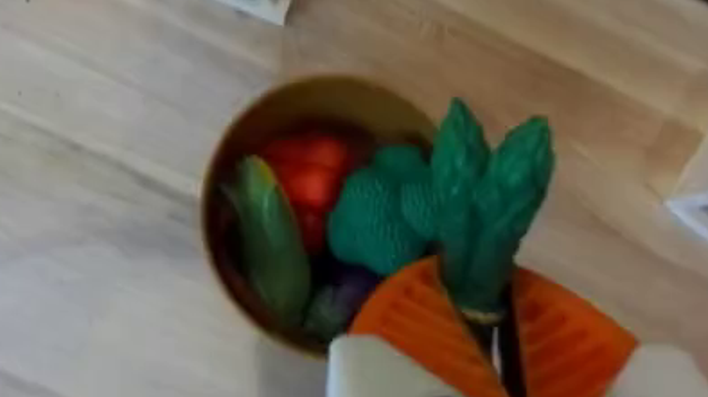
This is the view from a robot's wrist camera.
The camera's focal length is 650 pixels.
Which is the far one, the point at (117, 247) or the point at (263, 243)?
A: the point at (117, 247)
B: the point at (263, 243)
-> A
is the bucket at pixel (232, 290) further away than 20 inches from cam
A: No
B: Yes
-> A
Depth to the point at (220, 347), please.
A: 21.5 inches
B: 30.1 inches
C: 42.3 inches
D: 15.3 inches
-> D
What depth would a depth sensor at the camera report for the point at (207, 13)?
A: 16.7 inches
B: 9.8 inches
-> A
The point at (218, 72) is how far from the camera?
A: 16.5 inches
B: 8.3 inches
-> A
From the camera, how far is the point at (432, 87)?
A: 17.4 inches
B: 8.9 inches
-> A
Looking at this photo, what's the depth of the point at (180, 90)?
A: 16.2 inches
B: 23.8 inches
-> A
